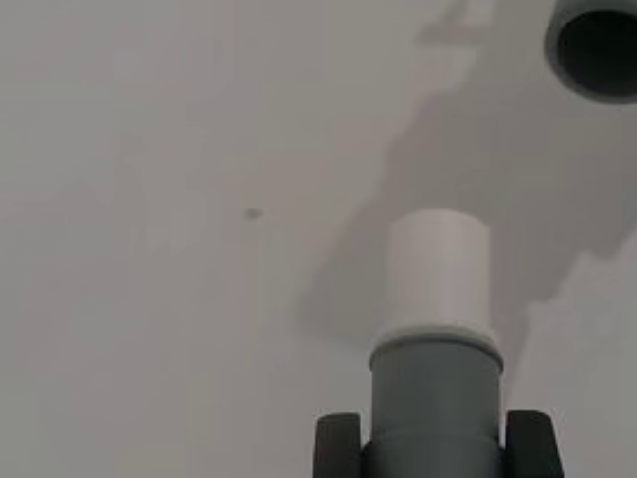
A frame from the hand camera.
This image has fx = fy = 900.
Of the spot at 323,241 and the spot at 214,44, which lies nearer to the camera? -> the spot at 323,241
Work out how far the spot at 565,359 is from the camera's viewpoint. Use centimeters. Roughly is fine. -> 28 cm
distance from camera to the spot at 531,130? Use centimeters. Roughly is fine. -> 34 cm
